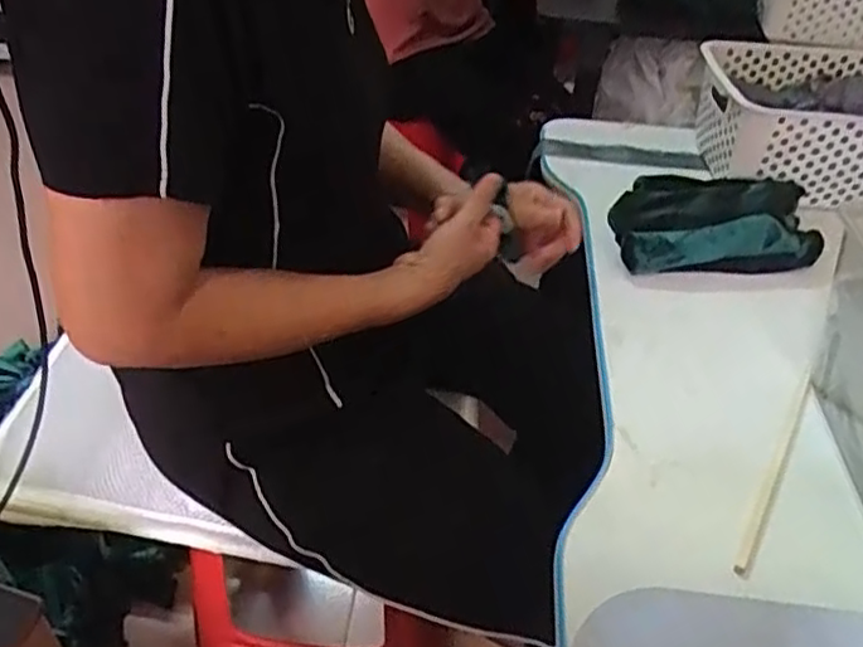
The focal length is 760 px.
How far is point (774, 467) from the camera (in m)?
0.526
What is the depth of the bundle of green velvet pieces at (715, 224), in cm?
73.6
